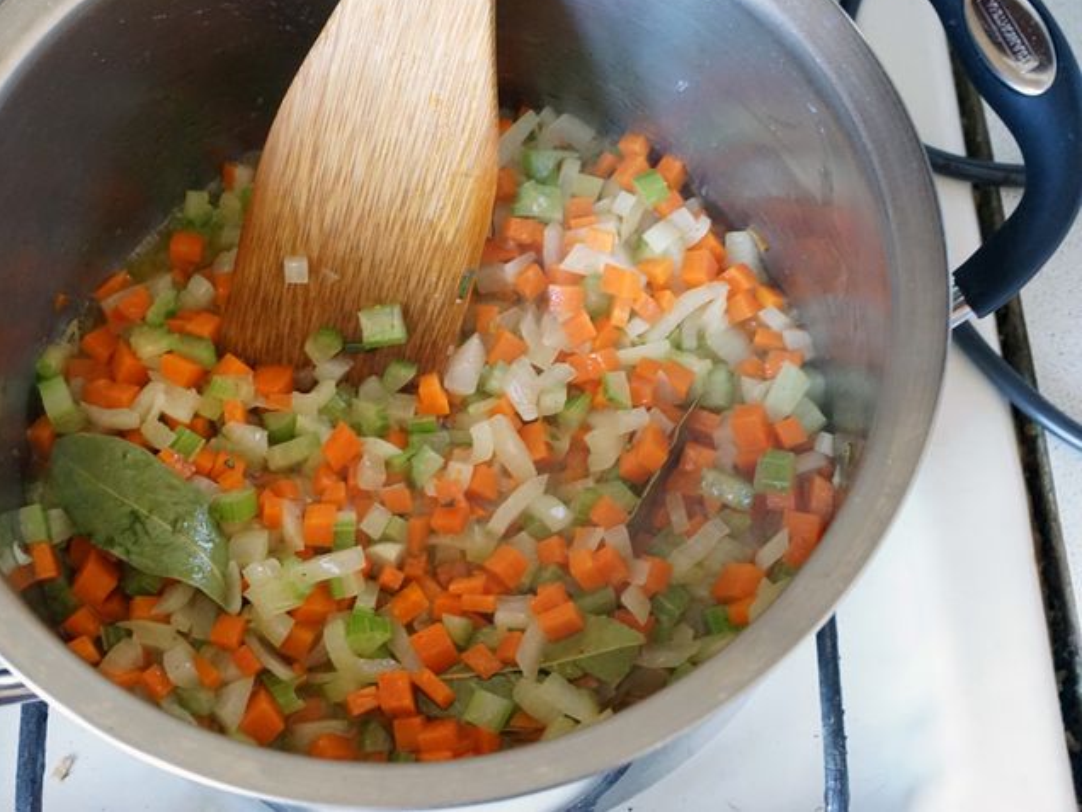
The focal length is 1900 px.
Between pixel (415,240) and the bay leaf at pixel (138,509), how far is it? Roughly is fine.
=> 119 millimetres
what is distance of pixel (419,516) to the camera
Roughly is fine.
=> Maybe 570 millimetres.
Determine the distance from pixel (419,516) to pixel (705,503). Roughly is fine.
=> Estimated: 86 millimetres.
I'd like the distance from the camera to the bay leaf at pixel (138,509). Roughly is fine.
=> The bay leaf at pixel (138,509) sits about 546 millimetres away.
